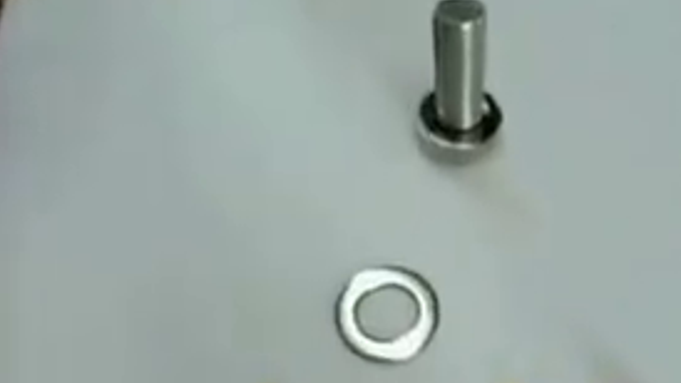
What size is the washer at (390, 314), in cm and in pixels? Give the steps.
True size ≈ 3.6 cm
Edge pixels: (336, 314), (438, 314)
Size in pixels = 438 - 336 = 102 px
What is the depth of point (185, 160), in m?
0.24
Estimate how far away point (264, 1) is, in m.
0.32
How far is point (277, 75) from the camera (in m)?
0.27
